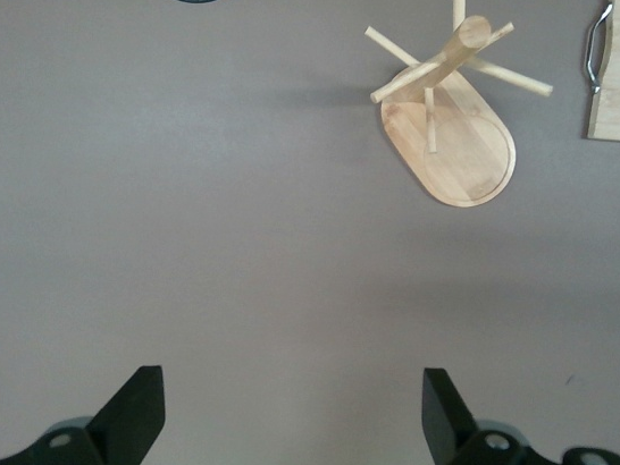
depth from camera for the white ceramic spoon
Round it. There isn't a white ceramic spoon in this view.
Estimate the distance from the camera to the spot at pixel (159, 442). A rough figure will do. 721 millimetres.
